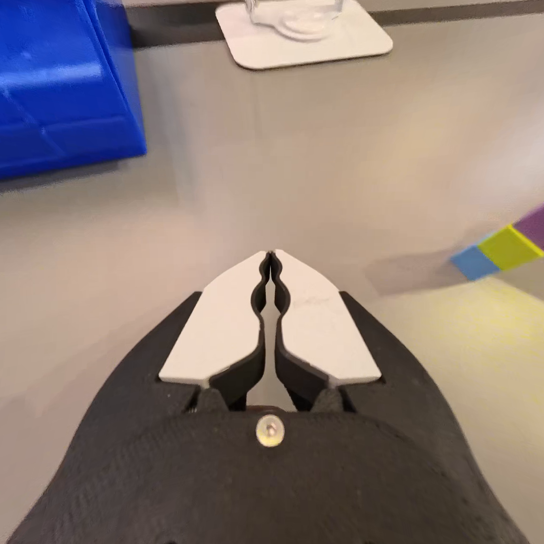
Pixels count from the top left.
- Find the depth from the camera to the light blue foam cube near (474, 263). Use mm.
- 179 millimeters or so.
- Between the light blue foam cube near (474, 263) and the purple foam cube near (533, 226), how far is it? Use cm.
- It's about 4.7 centimeters.
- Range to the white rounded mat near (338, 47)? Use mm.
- Maybe 310 millimeters.
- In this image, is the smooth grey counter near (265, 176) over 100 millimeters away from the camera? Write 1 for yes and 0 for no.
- 1
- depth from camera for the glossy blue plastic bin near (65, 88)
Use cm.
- Approximately 15.0 centimeters.
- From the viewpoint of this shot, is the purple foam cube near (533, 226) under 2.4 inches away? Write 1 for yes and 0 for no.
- 0
